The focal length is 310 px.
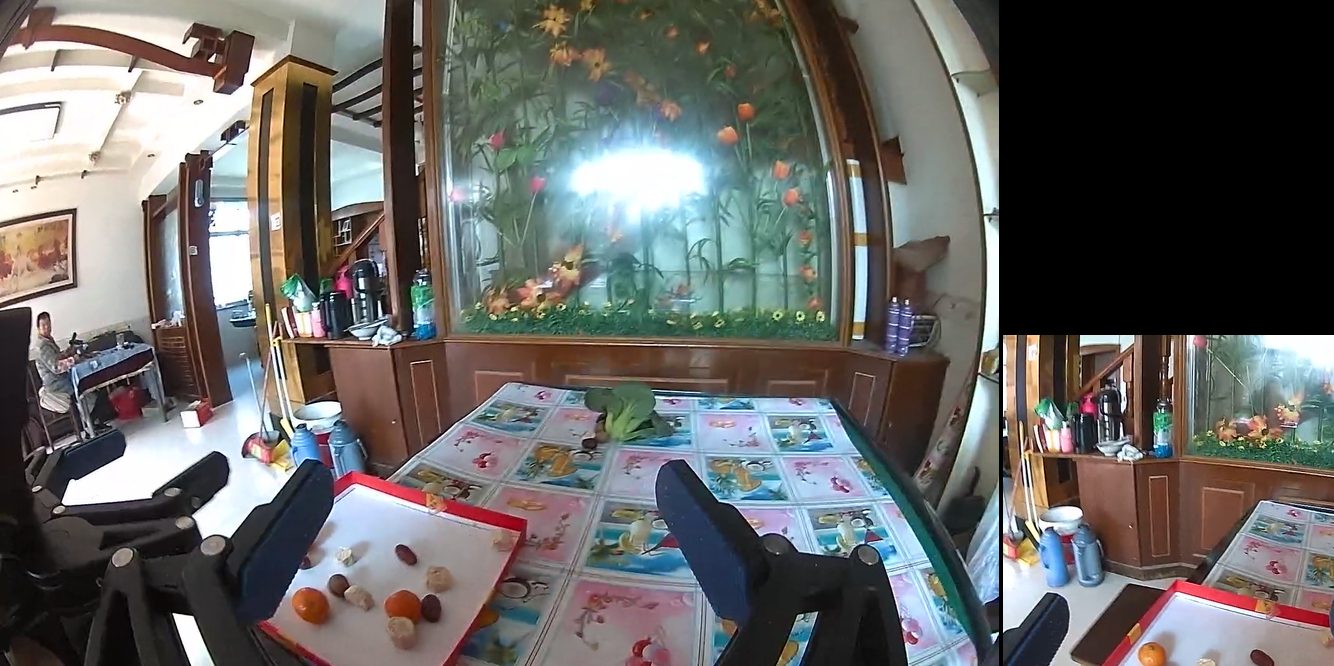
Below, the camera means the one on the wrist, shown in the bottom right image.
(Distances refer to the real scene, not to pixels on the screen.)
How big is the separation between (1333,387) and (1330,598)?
3.937ft

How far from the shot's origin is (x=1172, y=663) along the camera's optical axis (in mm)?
319

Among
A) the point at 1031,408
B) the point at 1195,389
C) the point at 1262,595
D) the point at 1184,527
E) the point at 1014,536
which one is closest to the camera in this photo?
the point at 1262,595

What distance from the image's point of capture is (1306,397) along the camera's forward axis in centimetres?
132.6

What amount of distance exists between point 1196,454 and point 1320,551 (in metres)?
1.097

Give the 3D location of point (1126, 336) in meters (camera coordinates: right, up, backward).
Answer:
(-0.776, 2.834, -4.811)

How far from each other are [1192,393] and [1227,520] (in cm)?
69.4

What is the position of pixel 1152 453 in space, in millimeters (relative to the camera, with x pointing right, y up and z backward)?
(-85, 248, -1636)

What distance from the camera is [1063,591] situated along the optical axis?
5.477 feet

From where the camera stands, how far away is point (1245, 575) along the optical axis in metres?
0.504

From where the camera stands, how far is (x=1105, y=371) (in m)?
1.910

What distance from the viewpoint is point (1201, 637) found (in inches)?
14.18

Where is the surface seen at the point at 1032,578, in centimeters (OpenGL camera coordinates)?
(-86.6, -48.1, -179.0)

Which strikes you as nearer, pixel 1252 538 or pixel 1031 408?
pixel 1252 538

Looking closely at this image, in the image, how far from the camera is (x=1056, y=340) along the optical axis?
1.843m

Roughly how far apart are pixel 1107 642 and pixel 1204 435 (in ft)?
3.880

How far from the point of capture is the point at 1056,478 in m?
2.081

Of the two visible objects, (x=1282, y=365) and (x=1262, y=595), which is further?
(x=1282, y=365)

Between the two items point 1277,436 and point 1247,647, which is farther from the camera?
point 1277,436

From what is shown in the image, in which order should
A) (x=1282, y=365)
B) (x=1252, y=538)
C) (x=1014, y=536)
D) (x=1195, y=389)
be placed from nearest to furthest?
1. (x=1252, y=538)
2. (x=1282, y=365)
3. (x=1195, y=389)
4. (x=1014, y=536)

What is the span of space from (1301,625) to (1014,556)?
2054mm

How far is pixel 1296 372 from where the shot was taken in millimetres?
1307

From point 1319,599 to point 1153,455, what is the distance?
1.299 m
